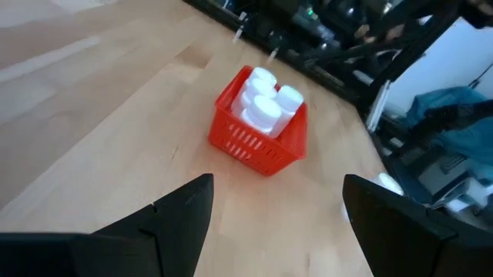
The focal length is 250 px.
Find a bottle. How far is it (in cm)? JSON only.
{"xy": [257, 88], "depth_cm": 30.4}
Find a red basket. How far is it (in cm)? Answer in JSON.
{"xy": [267, 153], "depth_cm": 28.6}
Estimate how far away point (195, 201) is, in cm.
8.4
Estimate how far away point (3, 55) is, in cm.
24.0
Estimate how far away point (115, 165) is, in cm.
22.0
